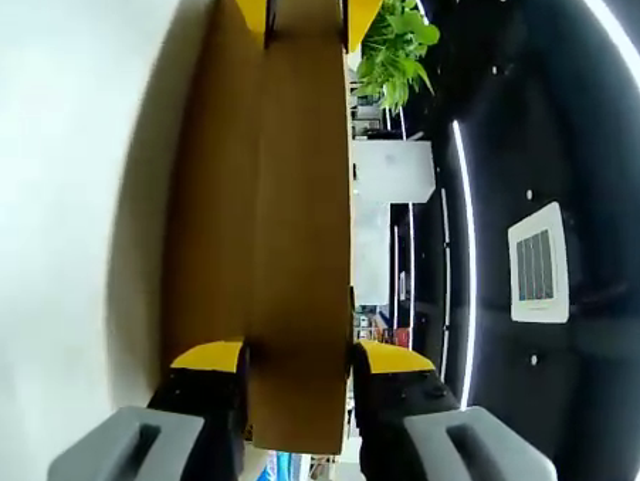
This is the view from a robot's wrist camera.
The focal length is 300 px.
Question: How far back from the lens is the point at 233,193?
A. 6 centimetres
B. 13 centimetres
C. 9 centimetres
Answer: B.

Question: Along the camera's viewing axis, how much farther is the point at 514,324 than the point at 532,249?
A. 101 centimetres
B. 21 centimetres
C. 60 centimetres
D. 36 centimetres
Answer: D.

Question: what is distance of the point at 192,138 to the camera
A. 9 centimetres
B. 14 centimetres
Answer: B.

